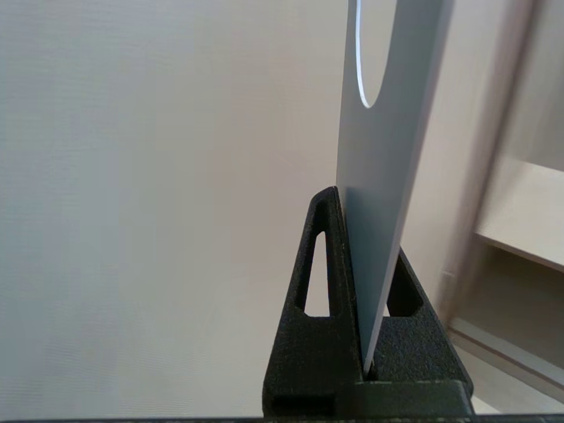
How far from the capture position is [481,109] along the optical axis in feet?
2.103

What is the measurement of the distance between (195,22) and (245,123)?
0.063 metres

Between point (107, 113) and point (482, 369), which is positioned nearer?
point (107, 113)

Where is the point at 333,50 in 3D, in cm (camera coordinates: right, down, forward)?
(3.8, -12.1, 28.5)

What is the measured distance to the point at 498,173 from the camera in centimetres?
77.2

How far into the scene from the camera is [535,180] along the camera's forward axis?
101.2cm

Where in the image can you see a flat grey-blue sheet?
(382, 177)

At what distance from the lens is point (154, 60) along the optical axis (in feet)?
0.652

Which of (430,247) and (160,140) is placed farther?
(430,247)

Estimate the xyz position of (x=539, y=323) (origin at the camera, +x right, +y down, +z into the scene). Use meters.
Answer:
(0.700, 0.305, 0.988)

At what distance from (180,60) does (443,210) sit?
57.1 centimetres

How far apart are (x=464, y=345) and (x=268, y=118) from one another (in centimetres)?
95.1

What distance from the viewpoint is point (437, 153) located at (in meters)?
0.536

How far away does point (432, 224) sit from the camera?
63.5cm

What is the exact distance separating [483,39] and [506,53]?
118mm

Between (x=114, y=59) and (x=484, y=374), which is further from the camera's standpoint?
(x=484, y=374)

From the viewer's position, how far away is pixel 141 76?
0.645ft

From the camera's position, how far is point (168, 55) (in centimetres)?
20.3
